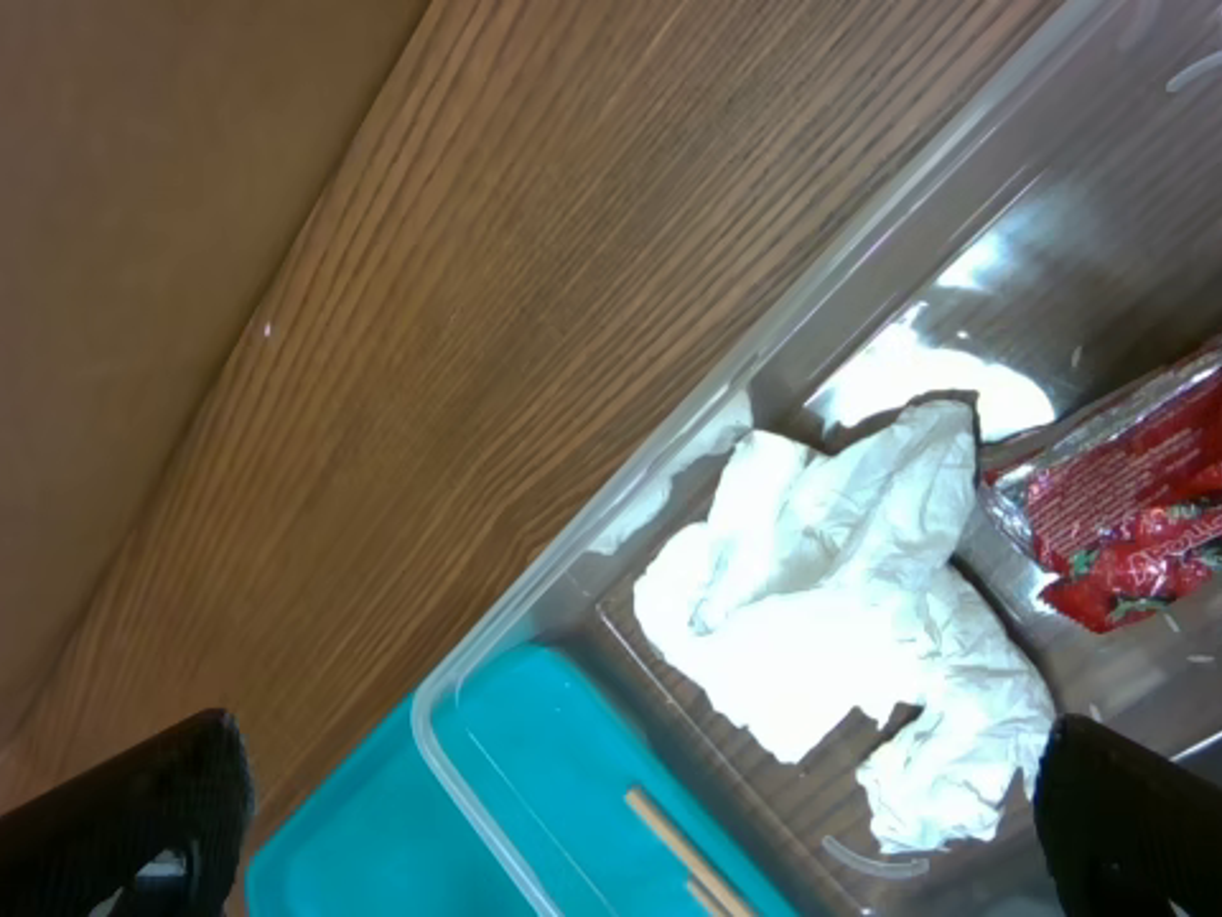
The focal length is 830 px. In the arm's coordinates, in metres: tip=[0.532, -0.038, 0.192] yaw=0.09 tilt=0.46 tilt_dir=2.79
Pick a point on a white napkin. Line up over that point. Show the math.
White napkin: pixel (808, 610)
Where the gripper would land: (879, 443)
Gap right in the picture ~ -0.016 m
Gap up in the picture ~ -0.052 m
Picture right, in the arm's axes = (cos(yaw), sin(yaw)) = (cos(0.09), sin(0.09)) = (0.996, 0.090)
Picture up, in the arm's axes = (-sin(yaw), cos(yaw)) = (-0.090, 0.996)
Move = gap right * picture right + gap up * picture up = -0.016 * (0.996, 0.090) + (-0.052) * (-0.090, 0.996) = (-0.011, -0.053) m
Goal = tip + move = (0.532, -0.038) + (-0.011, -0.053) = (0.521, -0.091) m
Length of the move = sqrt((-0.011)**2 + (-0.053)**2) = 0.054 m
Lined up before the move (within 0.02 m)? 0.054 >= 0.02, so no
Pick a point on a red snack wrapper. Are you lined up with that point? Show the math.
Red snack wrapper: pixel (1182, 469)
Where the gripper would land: (879, 443)
Gap right in the picture ~ 0.079 m
Gap up in the picture ~ 0.004 m
Picture right, in the arm's axes = (cos(yaw), sin(yaw)) = (cos(0.09), sin(0.09)) = (0.996, 0.090)
Picture up, in the arm's axes = (-sin(yaw), cos(yaw)) = (-0.090, 0.996)
Move = gap right * picture right + gap up * picture up = 0.079 * (0.996, 0.090) + 0.004 * (-0.090, 0.996) = (0.078, 0.011) m
Goal = tip + move = (0.532, -0.038) + (0.078, 0.011) = (0.610, -0.027) m
Length of the move = sqrt(0.078**2 + 0.011**2) = 0.079 m
Lined up (within 0.02 m)? 0.079 >= 0.02, so no
